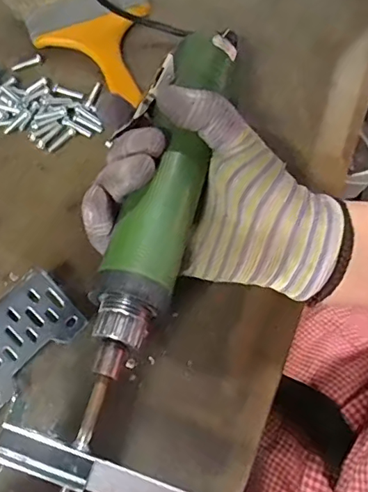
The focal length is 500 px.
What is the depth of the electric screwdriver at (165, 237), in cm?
27.6
